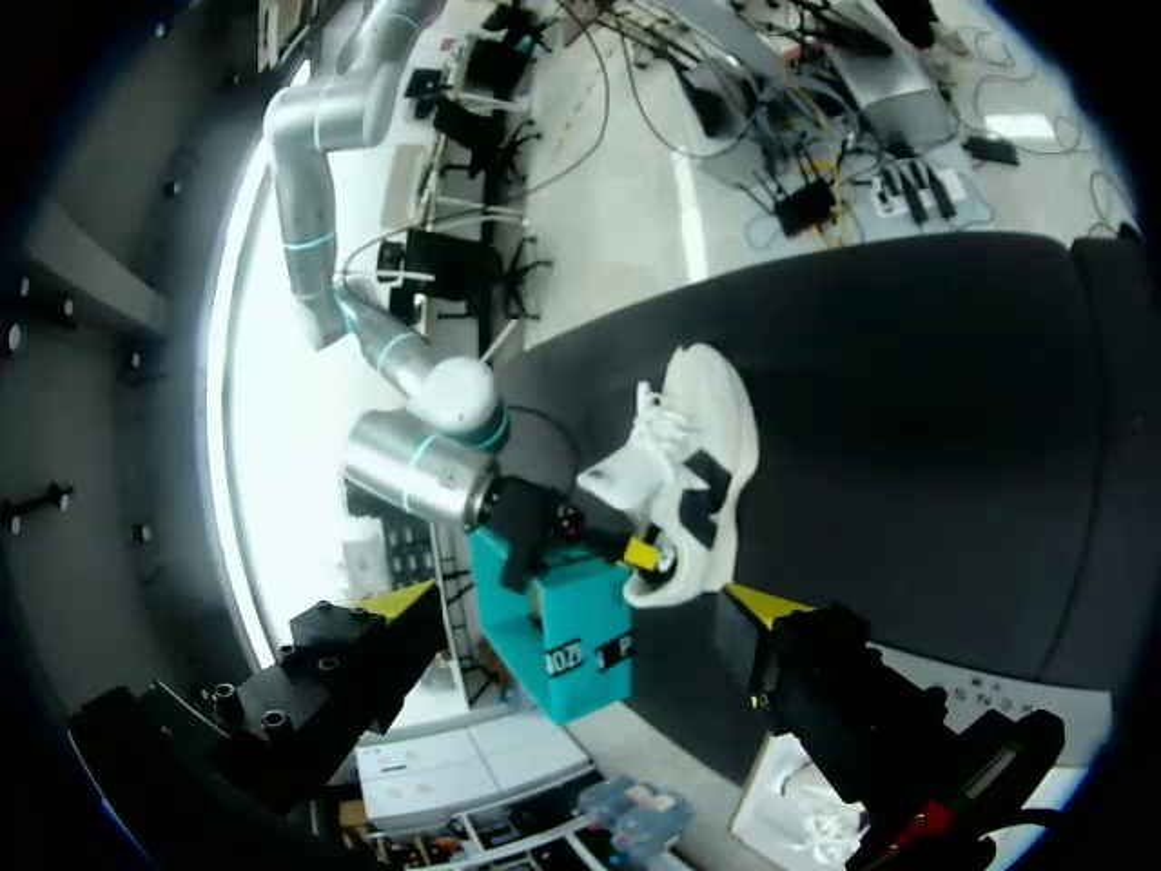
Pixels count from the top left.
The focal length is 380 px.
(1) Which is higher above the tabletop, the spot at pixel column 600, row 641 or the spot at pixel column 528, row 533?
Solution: spot at pixel column 528, row 533
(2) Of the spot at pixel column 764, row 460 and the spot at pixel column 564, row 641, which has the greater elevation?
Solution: spot at pixel column 564, row 641
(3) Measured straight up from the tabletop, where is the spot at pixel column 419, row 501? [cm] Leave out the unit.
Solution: 31
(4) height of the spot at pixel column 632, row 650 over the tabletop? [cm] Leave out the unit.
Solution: 0
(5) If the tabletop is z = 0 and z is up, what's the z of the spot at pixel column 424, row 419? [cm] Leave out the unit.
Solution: 29
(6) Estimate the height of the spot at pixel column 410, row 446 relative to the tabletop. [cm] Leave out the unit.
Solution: 31
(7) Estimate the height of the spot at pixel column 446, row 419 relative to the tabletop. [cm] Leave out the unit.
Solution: 27
